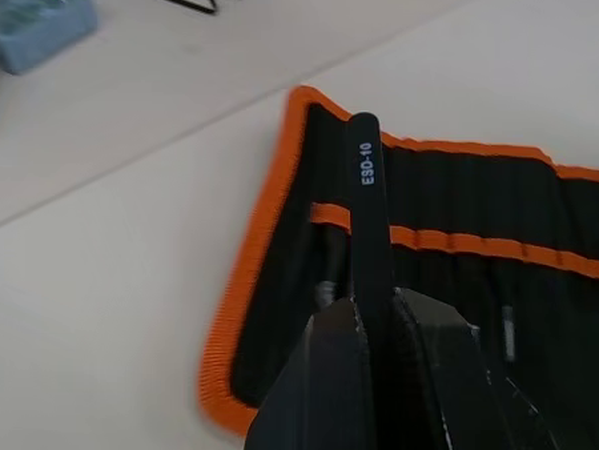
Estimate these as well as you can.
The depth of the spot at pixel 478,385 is 6 centimeters.
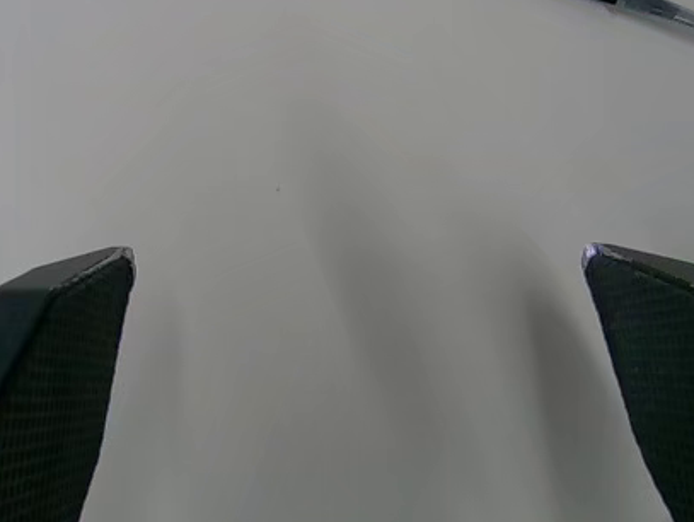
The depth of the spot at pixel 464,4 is 15 centimeters.
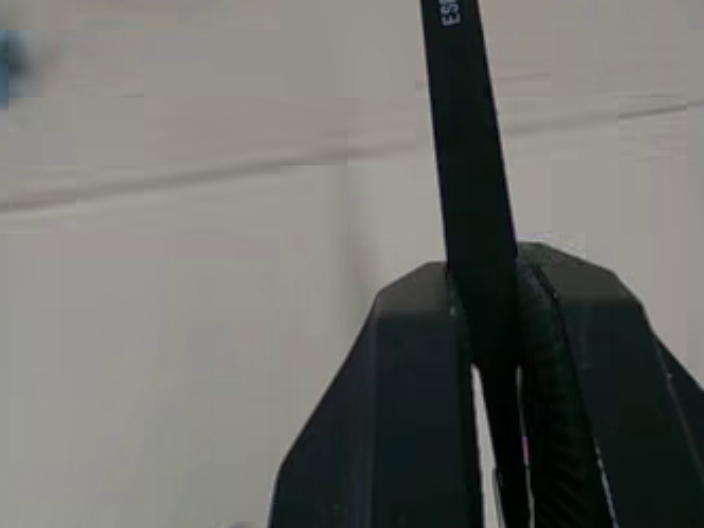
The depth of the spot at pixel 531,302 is 8 centimeters.
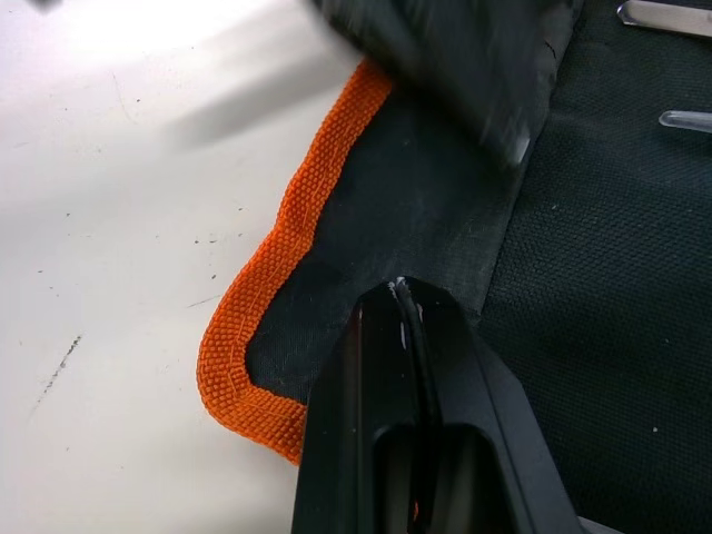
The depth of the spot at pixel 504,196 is 10 centimeters.
